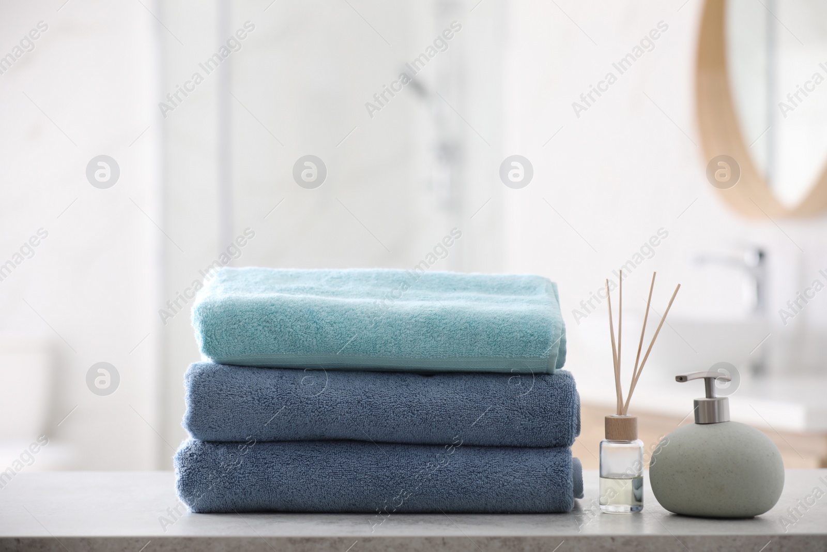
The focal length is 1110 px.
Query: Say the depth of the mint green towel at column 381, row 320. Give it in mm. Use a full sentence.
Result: In this image, the depth of the mint green towel at column 381, row 320 is roughly 936 mm.
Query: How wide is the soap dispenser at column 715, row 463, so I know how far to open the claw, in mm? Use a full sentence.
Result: The breadth of the soap dispenser at column 715, row 463 is about 100 mm.
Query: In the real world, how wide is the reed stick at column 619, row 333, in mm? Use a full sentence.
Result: Edge to edge, the reed stick at column 619, row 333 spans 3 mm.
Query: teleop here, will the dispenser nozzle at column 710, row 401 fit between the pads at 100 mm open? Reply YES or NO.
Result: YES
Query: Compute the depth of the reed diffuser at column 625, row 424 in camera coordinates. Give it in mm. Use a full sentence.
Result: The reed diffuser at column 625, row 424 sits 949 mm from the camera.
